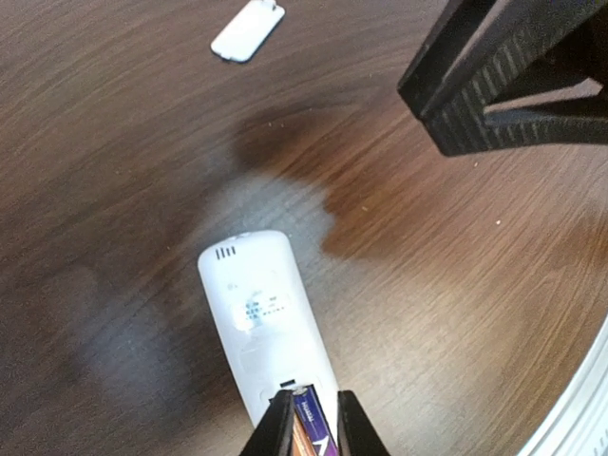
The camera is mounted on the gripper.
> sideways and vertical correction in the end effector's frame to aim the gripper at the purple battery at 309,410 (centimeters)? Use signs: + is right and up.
-0.3, -3.8
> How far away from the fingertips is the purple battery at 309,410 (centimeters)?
4.4
